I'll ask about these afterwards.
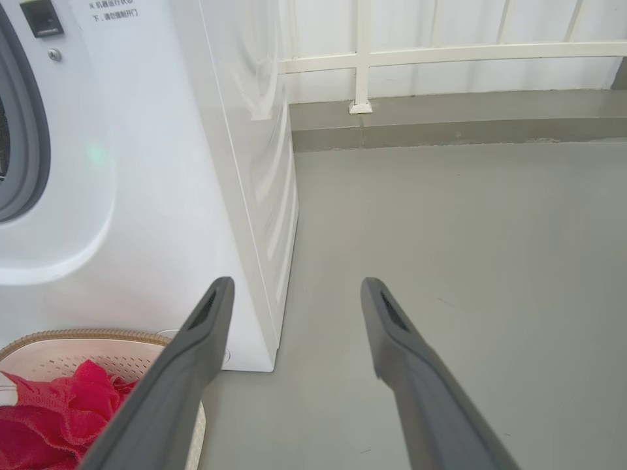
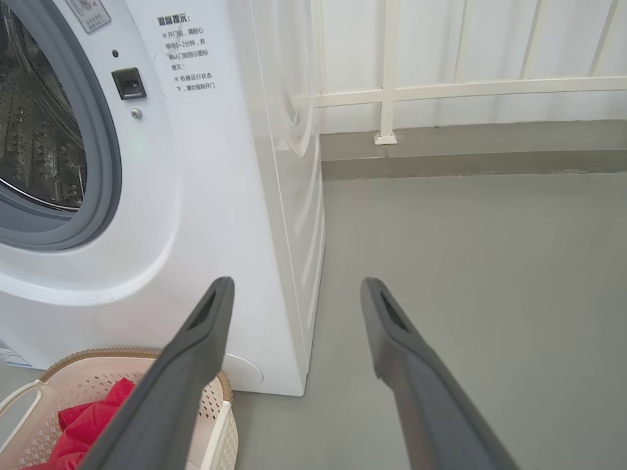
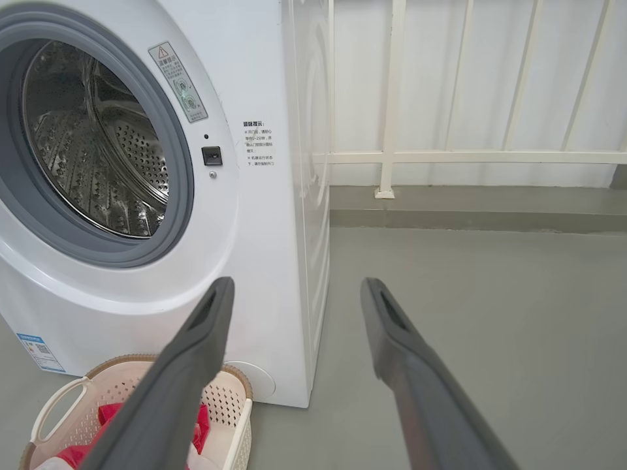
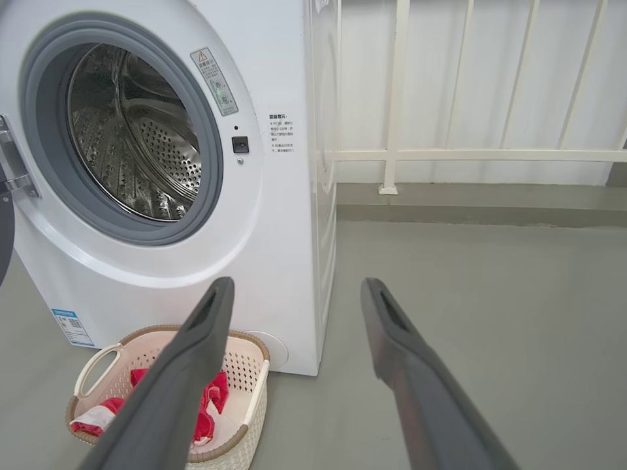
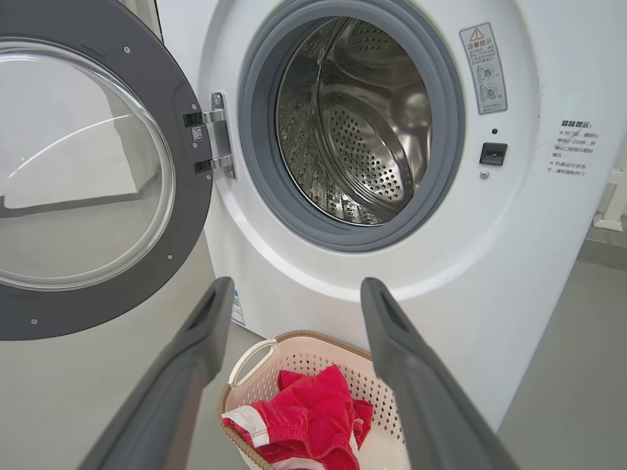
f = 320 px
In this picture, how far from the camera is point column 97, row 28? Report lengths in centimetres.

35.6

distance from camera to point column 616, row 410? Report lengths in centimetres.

56.0

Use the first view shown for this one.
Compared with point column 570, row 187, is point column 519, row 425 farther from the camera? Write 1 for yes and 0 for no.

0

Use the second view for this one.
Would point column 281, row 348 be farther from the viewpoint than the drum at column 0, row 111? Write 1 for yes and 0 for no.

0

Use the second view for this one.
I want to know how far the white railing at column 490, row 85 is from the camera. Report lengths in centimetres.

94.2

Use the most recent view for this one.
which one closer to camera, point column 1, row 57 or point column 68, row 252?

point column 1, row 57

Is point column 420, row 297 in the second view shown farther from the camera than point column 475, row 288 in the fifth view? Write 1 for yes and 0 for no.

1

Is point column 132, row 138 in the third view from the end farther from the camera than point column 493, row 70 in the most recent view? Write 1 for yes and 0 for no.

1

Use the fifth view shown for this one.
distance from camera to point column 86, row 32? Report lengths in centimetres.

34.9

